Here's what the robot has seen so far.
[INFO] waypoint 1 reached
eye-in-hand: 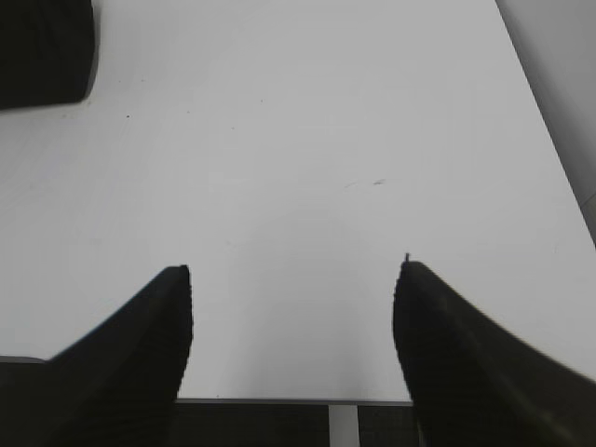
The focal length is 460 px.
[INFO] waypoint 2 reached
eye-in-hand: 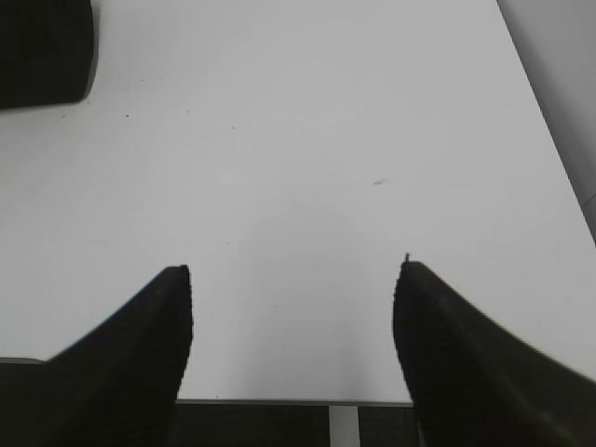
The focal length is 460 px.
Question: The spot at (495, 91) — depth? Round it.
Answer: ~18 inches

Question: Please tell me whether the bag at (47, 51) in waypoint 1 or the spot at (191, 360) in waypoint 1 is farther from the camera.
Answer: The bag at (47, 51) in waypoint 1

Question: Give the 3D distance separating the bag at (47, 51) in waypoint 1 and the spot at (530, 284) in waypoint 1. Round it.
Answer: ~16 inches

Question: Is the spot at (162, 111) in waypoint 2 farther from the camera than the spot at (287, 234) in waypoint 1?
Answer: Yes

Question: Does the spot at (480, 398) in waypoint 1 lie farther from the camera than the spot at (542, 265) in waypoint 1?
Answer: No

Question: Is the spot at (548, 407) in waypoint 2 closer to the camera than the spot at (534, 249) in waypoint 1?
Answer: Yes

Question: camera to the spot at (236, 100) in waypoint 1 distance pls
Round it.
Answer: ~17 inches

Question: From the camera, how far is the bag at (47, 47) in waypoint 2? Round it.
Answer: ~15 inches

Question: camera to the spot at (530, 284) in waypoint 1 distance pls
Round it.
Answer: ~13 inches

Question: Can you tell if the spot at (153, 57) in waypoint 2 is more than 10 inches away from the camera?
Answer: Yes

